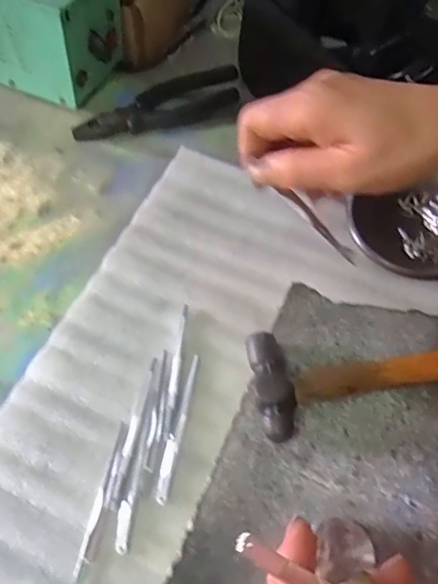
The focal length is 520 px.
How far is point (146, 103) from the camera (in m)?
0.485
